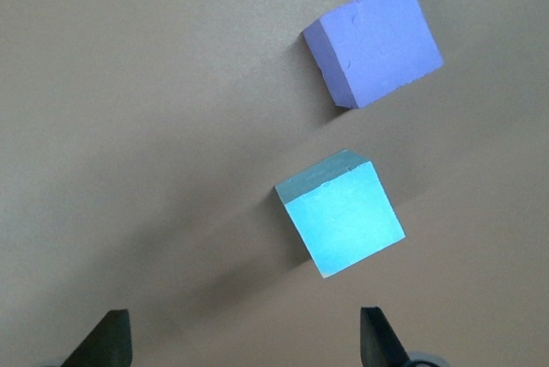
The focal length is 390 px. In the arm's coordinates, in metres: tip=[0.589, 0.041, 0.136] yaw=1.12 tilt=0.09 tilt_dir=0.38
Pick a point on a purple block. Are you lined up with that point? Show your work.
Purple block: at (374, 41)
Where the gripper would land: (244, 217)
Error right in the image ≈ 0.079 m
Error up in the image ≈ 0.123 m
Image right, in the arm's axes = (cos(yaw), sin(yaw)) = (cos(1.12), sin(1.12)) = (0.436, 0.900)
Image up, in the arm's axes = (-sin(yaw), cos(yaw)) = (-0.900, 0.436)
Move = error right × image right + error up × image up = 0.079 × (0.436, 0.900) + 0.123 × (-0.900, 0.436) = (-0.076, 0.125) m
Goal = tip + move = (0.589, 0.041) + (-0.076, 0.125) = (0.513, 0.166) m
Length of the move = √((-0.076)² + 0.125²) = 0.146 m
Lined up (within 0.02 m)? 0.146 ≥ 0.02, so no
